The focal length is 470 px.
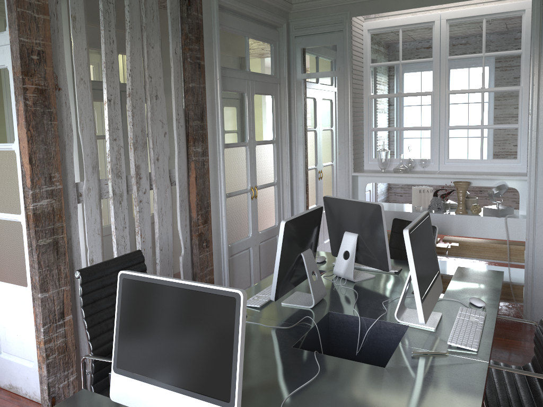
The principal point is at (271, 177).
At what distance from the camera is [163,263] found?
3.21 meters

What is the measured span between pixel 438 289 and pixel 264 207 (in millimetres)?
2320

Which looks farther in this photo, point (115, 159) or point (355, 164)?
point (355, 164)

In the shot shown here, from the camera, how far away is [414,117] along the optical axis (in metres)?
4.54

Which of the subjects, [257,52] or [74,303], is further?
[257,52]

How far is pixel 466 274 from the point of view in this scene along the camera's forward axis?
114 inches

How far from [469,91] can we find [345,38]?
123 centimetres

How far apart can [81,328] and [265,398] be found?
1.44 metres

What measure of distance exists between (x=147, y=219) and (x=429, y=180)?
8.66ft

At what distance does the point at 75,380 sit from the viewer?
255 centimetres

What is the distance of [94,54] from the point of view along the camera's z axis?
18.2ft

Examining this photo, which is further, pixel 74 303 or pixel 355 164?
pixel 355 164

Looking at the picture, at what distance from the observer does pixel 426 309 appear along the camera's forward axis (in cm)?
207

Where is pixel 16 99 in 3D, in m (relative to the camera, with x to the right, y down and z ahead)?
(-1.23, -0.38, 2.27)

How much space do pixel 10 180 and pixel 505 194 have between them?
6.88 m

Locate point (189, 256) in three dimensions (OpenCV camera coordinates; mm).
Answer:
(-602, 581, 3451)

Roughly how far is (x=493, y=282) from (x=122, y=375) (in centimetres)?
214

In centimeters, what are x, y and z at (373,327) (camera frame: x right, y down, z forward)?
(49, 73, 227)

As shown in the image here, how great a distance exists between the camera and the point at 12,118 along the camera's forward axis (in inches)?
109

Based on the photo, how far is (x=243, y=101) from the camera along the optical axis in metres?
4.08

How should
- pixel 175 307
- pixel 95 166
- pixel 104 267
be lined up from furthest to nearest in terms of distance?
pixel 95 166, pixel 104 267, pixel 175 307

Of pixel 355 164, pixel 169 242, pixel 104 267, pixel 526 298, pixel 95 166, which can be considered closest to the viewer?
pixel 104 267

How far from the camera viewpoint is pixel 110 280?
2352mm
